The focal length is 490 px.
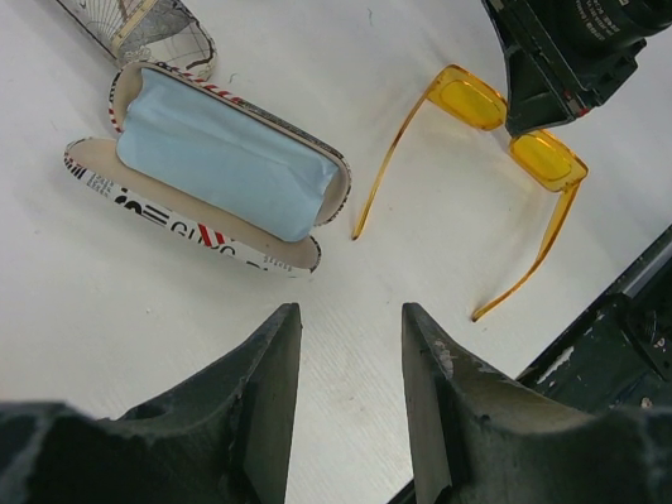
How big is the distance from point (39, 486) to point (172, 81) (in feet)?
0.99

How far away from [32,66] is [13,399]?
0.682 ft

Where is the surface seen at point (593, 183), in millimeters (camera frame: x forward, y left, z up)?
(440, -236, 63)

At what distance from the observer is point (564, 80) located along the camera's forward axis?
0.30 metres

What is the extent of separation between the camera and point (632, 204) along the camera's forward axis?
1.470 ft

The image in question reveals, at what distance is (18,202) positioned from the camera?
0.30 metres

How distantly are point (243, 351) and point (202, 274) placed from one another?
22.9 centimetres

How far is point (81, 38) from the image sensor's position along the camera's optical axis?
336 mm

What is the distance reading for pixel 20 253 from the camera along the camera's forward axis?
0.970 feet

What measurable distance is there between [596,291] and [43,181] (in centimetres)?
42.5

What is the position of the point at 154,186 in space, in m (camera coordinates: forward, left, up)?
(0.309, 0.112, 0.041)

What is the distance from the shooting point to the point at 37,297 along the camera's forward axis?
0.961ft

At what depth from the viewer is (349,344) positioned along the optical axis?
34.0 cm

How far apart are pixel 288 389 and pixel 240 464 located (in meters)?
0.05

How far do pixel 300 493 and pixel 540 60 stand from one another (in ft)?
1.01

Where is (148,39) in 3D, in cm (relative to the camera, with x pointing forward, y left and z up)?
(31.2, 11.8, 13.3)

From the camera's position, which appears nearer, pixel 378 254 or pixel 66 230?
pixel 66 230

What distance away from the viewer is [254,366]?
0.310 ft

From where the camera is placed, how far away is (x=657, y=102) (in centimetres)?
49.2

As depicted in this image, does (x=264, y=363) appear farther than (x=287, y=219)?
No

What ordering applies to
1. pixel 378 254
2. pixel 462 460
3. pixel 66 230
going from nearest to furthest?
1. pixel 462 460
2. pixel 66 230
3. pixel 378 254

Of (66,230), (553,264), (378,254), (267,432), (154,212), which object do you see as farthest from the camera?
(553,264)

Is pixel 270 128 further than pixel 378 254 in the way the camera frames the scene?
No
